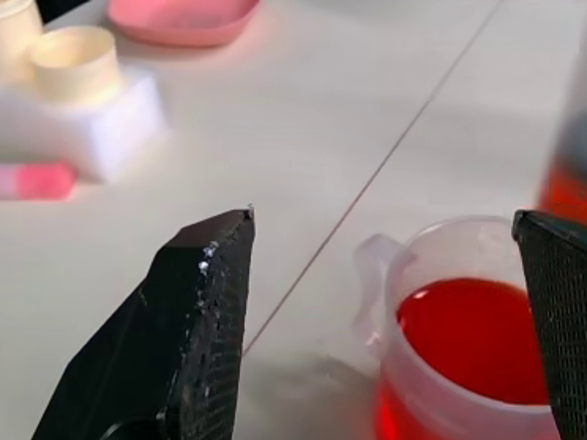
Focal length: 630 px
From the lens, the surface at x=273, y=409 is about 334 mm away.
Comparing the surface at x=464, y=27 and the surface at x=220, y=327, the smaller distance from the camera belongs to the surface at x=220, y=327.
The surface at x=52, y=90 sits 451 mm from the camera.
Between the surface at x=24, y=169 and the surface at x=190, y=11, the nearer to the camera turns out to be the surface at x=24, y=169.
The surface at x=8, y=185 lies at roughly 473 mm from the camera.
